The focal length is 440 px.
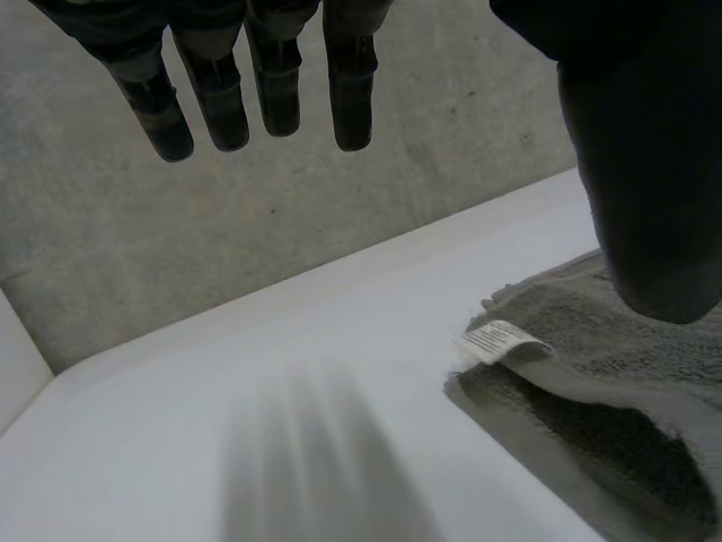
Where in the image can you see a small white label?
(503, 339)

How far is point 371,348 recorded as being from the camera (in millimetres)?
354

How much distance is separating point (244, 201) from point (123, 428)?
1.143 ft

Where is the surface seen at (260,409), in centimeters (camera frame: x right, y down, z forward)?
(-7.4, 9.8, 32.3)

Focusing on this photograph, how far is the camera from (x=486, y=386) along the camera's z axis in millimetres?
256

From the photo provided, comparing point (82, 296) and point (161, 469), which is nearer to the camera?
point (161, 469)

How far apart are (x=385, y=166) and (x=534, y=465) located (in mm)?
534

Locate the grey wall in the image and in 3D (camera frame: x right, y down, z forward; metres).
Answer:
(337, 225), at (-0.036, -0.074, 0.668)

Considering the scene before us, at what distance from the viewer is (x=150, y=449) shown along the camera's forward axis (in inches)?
12.57

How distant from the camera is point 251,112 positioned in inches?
23.55

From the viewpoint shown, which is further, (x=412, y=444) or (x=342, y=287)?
(x=342, y=287)

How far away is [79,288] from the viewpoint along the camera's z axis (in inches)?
23.31

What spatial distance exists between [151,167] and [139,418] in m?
0.349

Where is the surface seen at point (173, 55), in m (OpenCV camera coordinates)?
(-0.241, -0.279, 0.560)

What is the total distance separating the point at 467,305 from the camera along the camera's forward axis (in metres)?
0.371

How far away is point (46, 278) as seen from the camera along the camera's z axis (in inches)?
22.79

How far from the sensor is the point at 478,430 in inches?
9.00

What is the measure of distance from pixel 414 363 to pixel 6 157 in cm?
56.4
